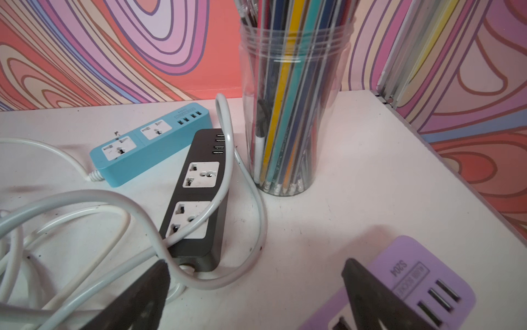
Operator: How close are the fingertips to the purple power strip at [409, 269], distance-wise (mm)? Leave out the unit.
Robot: 112
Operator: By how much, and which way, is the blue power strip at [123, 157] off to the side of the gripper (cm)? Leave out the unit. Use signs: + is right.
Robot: -16.3
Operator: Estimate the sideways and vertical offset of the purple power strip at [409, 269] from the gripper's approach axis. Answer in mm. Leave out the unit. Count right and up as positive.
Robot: [106, -29]
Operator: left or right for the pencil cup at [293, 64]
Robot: right
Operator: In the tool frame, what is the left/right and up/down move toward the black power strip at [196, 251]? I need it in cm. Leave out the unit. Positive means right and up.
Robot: [-4.6, -3.3]
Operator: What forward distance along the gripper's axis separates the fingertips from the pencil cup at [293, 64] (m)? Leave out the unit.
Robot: 0.072
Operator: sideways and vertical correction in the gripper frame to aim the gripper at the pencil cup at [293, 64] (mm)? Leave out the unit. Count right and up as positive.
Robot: [24, 88]
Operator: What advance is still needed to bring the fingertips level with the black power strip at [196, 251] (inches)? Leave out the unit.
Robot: 1.5
